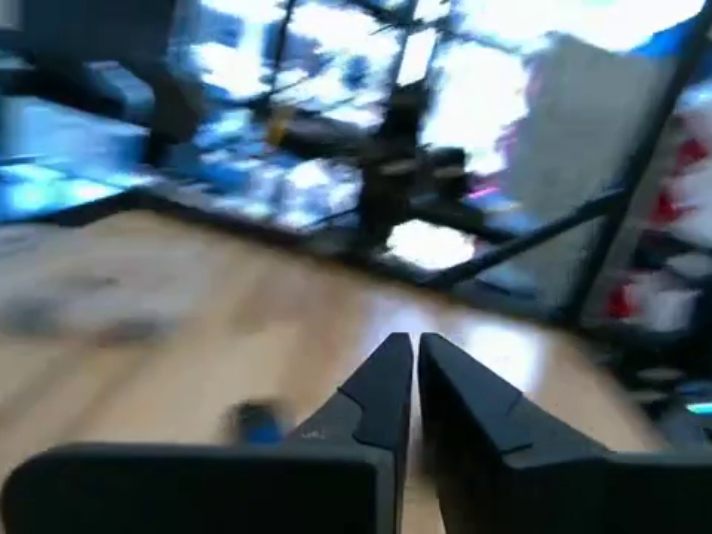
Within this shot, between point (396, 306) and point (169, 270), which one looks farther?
point (396, 306)

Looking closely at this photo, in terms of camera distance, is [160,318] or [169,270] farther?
[169,270]

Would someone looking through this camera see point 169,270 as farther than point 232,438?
Yes

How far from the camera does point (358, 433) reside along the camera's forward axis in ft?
0.20

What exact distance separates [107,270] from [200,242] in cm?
18.1

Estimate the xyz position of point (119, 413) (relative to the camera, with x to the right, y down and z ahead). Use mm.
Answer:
(-163, 101, 333)

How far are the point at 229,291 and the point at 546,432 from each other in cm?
52.8

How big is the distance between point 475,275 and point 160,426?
0.58 meters

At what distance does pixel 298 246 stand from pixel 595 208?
0.47m

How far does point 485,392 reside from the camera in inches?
2.88

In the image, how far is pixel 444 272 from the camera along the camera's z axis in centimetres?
76.8

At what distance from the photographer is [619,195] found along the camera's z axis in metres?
0.71

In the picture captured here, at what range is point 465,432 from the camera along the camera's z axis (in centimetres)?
7.2

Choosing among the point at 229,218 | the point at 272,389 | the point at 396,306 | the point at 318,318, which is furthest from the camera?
the point at 229,218

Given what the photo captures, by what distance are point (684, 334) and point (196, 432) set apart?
815 millimetres

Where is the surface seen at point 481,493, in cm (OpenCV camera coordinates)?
(1.7, 3.1, 6.5)

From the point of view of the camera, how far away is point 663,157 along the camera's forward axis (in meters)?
0.69

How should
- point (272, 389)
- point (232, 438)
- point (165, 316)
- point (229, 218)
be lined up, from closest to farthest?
point (232, 438), point (272, 389), point (165, 316), point (229, 218)

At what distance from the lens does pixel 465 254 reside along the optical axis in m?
0.77

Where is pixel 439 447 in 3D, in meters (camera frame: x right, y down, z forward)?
(0.016, 0.033, 0.088)

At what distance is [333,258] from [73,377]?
0.45 metres

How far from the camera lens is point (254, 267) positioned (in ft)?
2.14

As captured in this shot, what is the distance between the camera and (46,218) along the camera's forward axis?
604 mm
